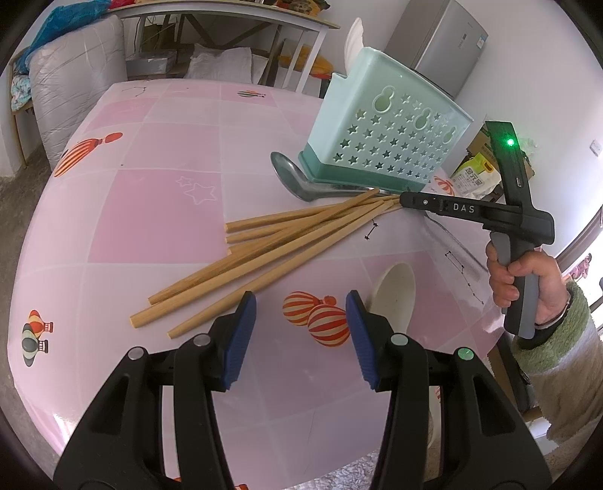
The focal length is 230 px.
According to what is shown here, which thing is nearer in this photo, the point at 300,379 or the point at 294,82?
the point at 300,379

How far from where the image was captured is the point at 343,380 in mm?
119

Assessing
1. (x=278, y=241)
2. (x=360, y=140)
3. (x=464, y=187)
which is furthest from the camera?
(x=464, y=187)

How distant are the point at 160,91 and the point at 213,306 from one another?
1.251 feet

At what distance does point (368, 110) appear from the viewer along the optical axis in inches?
7.05

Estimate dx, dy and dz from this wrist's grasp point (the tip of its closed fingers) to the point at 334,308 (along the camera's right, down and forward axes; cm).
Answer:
(2.1, 1.1, 1.9)

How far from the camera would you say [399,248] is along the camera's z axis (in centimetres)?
21.6

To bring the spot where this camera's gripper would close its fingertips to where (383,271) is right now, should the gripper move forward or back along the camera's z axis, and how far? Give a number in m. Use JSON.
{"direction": "forward", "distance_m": 0.058}

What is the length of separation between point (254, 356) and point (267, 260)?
6.2 centimetres

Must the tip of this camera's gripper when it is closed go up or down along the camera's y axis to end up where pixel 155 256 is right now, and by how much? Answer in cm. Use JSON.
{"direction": "up", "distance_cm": 2.4}

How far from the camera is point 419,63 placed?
1324 mm

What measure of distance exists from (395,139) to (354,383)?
0.745 feet

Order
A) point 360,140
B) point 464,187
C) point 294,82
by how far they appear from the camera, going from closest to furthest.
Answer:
point 360,140 < point 464,187 < point 294,82

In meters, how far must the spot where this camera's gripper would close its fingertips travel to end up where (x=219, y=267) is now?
0.055

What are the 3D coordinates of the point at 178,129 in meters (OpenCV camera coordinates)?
(-0.144, -0.128, 0.219)

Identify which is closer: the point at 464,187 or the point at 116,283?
the point at 116,283

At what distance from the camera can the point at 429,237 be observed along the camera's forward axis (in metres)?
0.252

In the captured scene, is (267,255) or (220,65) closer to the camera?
(267,255)

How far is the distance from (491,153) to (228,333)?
1.884 metres

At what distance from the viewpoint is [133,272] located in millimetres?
114

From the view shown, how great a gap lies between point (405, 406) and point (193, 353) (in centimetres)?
7.0

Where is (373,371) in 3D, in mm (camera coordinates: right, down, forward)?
(25, 46, 70)

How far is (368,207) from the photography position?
0.228 metres

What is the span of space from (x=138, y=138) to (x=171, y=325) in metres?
0.207

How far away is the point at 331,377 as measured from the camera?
11.9 cm

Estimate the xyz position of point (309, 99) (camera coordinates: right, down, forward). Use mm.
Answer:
(15, -310, 443)

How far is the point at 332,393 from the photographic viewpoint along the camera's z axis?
0.366 feet
